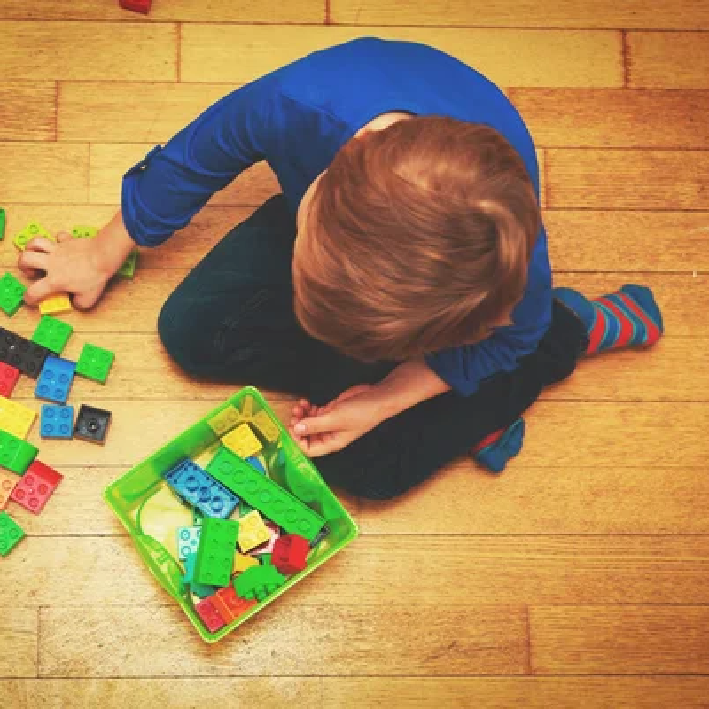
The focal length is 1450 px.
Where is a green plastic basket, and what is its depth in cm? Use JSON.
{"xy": [171, 514], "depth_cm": 135.3}
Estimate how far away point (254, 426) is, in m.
1.36
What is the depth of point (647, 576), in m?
1.39
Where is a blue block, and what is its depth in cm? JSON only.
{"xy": [201, 490], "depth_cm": 133.4}
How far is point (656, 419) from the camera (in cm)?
141.2
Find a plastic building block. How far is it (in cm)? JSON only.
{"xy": [264, 495], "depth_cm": 132.6}
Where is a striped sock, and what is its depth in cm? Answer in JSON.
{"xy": [615, 318], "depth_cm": 137.0}
